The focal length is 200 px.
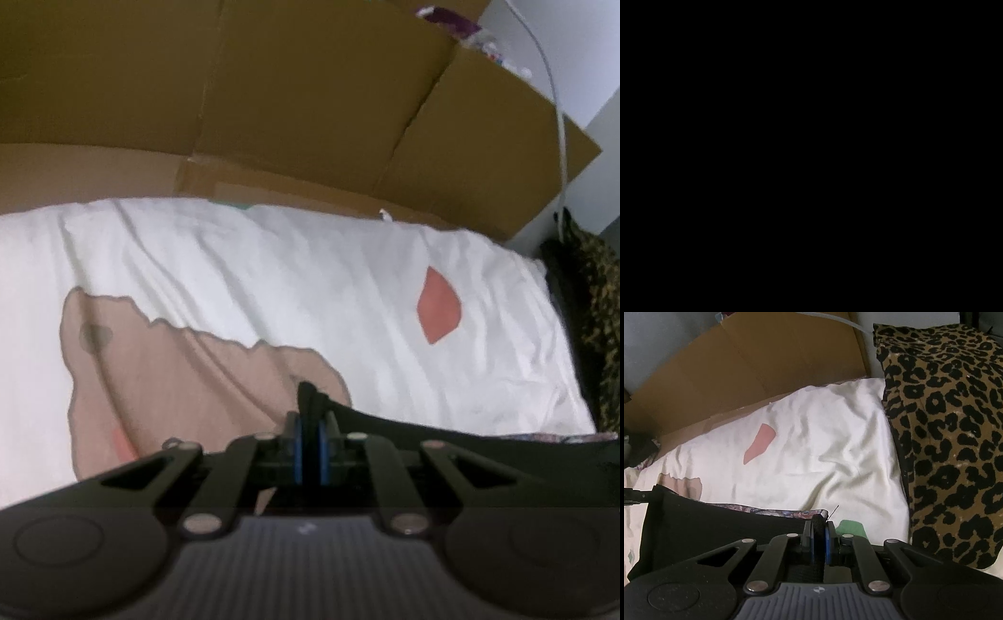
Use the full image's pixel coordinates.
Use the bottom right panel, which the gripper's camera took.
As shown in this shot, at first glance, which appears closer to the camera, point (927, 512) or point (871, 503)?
point (927, 512)

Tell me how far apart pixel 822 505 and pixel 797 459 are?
86 millimetres

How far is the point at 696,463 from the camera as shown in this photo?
0.39 meters

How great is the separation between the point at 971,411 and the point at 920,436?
0.06 metres

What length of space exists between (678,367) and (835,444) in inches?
17.78

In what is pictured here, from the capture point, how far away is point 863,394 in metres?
0.31

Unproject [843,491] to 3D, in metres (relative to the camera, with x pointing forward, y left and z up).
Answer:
(0.235, -0.034, -0.029)

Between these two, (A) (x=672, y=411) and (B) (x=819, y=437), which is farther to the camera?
(A) (x=672, y=411)

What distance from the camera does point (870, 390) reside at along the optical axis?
12.40 inches

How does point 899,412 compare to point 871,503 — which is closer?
point 899,412

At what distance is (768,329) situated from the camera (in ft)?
1.01

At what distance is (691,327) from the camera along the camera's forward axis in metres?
0.37

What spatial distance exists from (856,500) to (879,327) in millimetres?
274

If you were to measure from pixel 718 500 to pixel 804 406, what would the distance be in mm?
211

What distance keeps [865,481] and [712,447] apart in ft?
1.07

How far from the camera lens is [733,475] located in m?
0.33

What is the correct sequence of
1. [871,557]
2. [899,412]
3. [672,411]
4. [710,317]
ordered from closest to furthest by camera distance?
1. [871,557]
2. [899,412]
3. [710,317]
4. [672,411]

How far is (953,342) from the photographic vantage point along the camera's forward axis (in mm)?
210

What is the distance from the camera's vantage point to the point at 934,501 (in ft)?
0.52

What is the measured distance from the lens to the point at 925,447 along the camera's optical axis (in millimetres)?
161

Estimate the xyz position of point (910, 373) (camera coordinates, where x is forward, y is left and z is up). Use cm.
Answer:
(19.2, -10.5, 10.2)

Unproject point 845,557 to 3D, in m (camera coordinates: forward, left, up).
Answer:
(0.085, -0.014, -0.041)

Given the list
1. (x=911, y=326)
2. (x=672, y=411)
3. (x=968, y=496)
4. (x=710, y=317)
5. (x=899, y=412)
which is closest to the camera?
(x=968, y=496)
